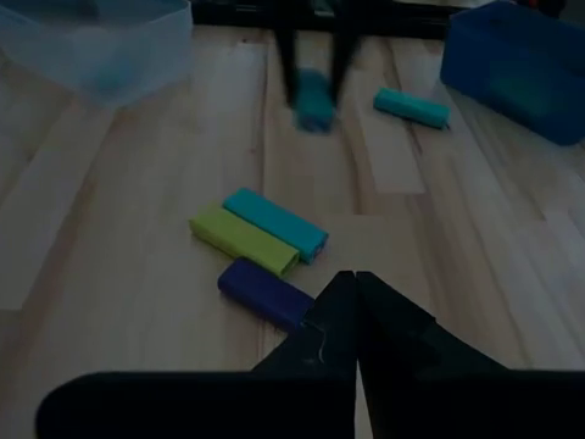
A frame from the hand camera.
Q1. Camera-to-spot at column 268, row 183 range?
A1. 32.7cm

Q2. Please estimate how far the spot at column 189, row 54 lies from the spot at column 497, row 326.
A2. 39.0cm

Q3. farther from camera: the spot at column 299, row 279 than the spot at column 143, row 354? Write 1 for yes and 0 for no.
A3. 1

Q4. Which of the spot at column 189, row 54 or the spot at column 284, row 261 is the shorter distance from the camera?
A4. The spot at column 284, row 261

